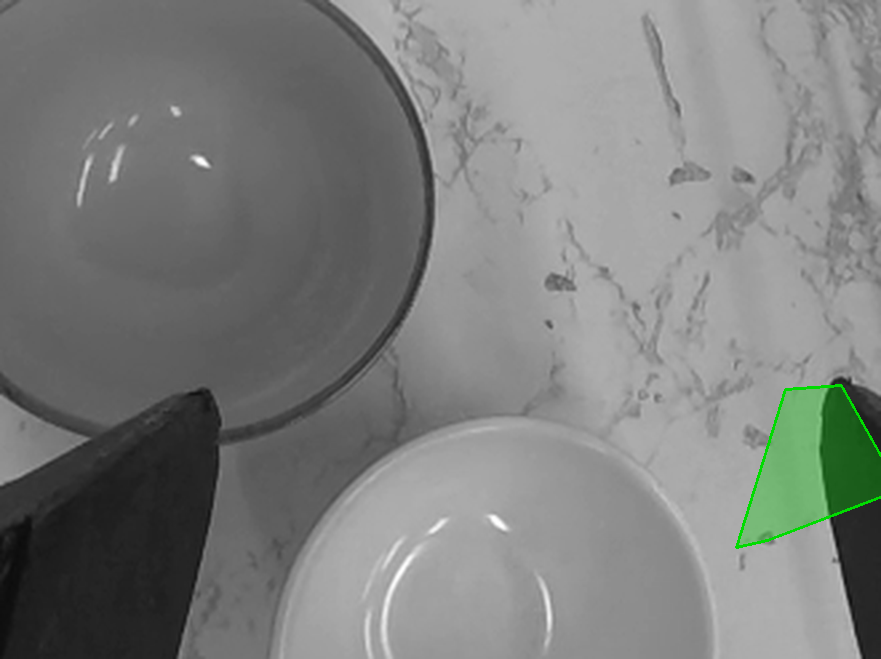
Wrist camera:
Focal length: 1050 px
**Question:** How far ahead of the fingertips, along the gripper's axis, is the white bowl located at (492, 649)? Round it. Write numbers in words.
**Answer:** Three centimetres.

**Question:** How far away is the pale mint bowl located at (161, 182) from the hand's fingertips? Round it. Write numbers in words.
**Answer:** Seventeen centimetres.

